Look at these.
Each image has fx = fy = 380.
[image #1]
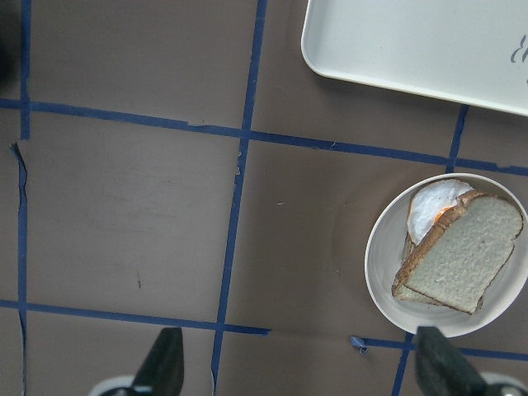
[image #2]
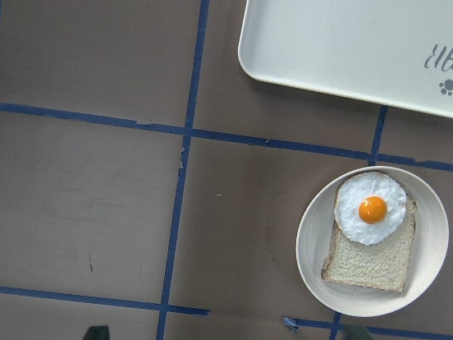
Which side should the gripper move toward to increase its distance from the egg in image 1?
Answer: left
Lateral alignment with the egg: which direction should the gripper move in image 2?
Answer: right
